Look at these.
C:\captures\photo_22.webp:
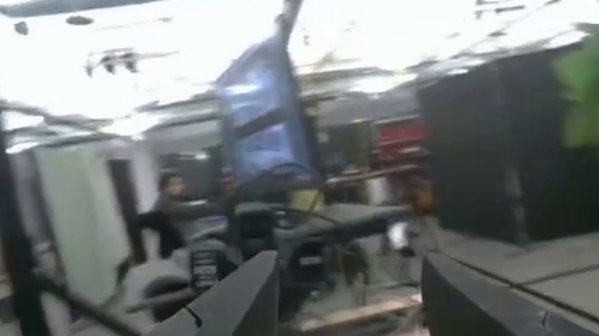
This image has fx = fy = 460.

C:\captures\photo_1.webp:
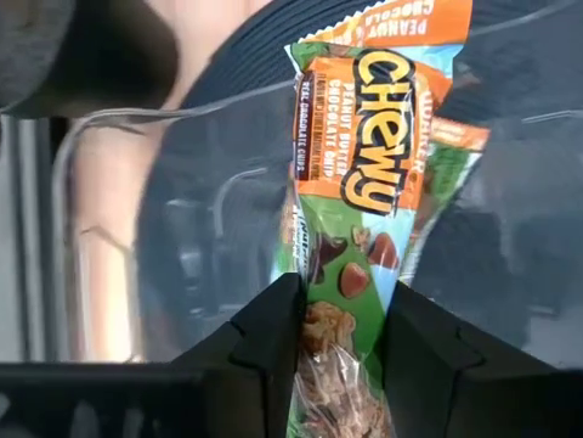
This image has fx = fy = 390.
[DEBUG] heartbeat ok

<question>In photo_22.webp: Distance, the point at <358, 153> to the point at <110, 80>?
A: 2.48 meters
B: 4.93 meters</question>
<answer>A: 2.48 meters</answer>
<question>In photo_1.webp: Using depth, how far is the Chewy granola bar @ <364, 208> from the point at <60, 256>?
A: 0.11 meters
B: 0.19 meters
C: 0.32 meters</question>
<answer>C: 0.32 meters</answer>
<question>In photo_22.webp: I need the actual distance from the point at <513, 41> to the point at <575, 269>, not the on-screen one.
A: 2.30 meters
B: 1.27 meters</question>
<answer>A: 2.30 meters</answer>
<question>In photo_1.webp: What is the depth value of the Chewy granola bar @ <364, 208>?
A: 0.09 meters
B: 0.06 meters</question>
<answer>A: 0.09 meters</answer>
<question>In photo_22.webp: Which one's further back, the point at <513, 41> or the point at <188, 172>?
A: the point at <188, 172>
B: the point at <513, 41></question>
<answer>B: the point at <513, 41></answer>
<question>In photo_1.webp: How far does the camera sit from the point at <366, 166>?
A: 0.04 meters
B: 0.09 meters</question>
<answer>B: 0.09 meters</answer>
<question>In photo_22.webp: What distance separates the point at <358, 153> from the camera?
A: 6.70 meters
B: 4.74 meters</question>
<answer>B: 4.74 meters</answer>
